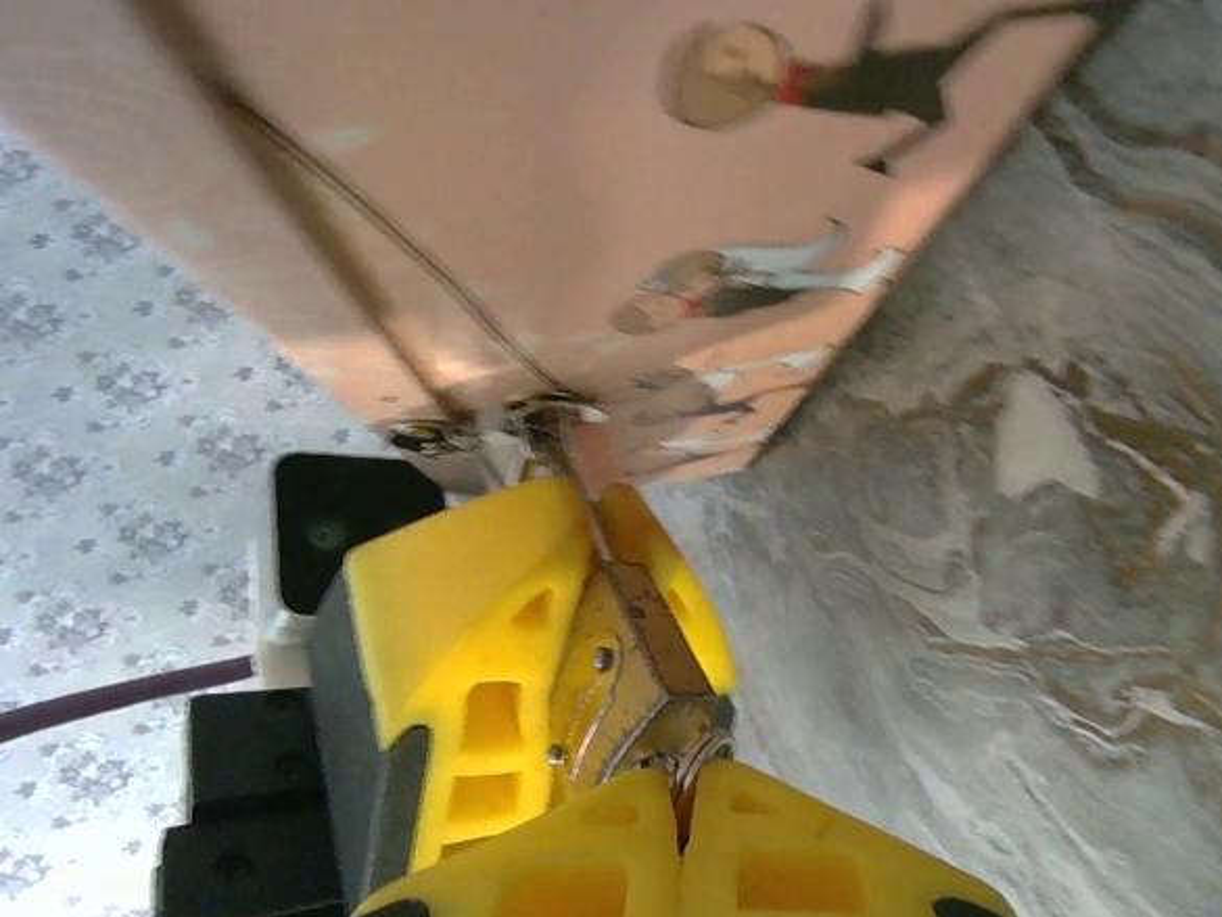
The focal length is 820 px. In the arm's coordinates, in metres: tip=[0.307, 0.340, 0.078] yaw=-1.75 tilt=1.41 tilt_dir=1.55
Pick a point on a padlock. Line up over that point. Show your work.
Padlock: pixel (623, 700)
Going straight down, the gripper lands at: (1134, 735)
Error right in the picture ~ -0.013 m
Error up in the picture ~ 0.006 m
Picture right, in the arm's axes = (cos(yaw), sin(yaw)) = (cos(-1.75), sin(-1.75)) = (-0.178, -0.984)
Picture up, in the arm's axes = (-sin(yaw), cos(yaw)) = (0.984, -0.178)
Move = error right * picture right + error up * picture up = -0.013 * (-0.178, -0.984) + 0.006 * (0.984, -0.178) = (0.008, 0.012) m
New position = tip + move = (0.307, 0.340) + (0.008, 0.012) = (0.315, 0.352) m
Distance to move = sqrt(0.008**2 + 0.012**2) = 0.014 m
Already lined up (within 0.02 m)? 0.014 < 0.02, so yes
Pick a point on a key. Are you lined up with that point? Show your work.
Key: pixel (684, 786)
Going straight down, the gripper lands at: (1134, 735)
Error right in the picture ~ 0.003 m
Error up in the picture ~ 0.009 m (as if seen from straight overhead; perspective puts the point's pixel below the landing spot)
Picture right, in the arm's axes = (cos(yaw), sin(yaw)) = (cos(-1.75), sin(-1.75)) = (-0.178, -0.984)
Picture up, in the arm's axes = (-sin(yaw), cos(yaw)) = (0.984, -0.178)
Move = error right * picture right + error up * picture up = 0.003 * (-0.178, -0.984) + 0.009 * (0.984, -0.178) = (0.008, -0.005) m
New position = tip + move = (0.307, 0.340) + (0.008, -0.005) = (0.315, 0.335) m
Distance to move = sqrt(0.008**2 + (-0.005)**2) = 0.009 m
Lined up (within 0.02 m)? 0.009 < 0.02, so yes
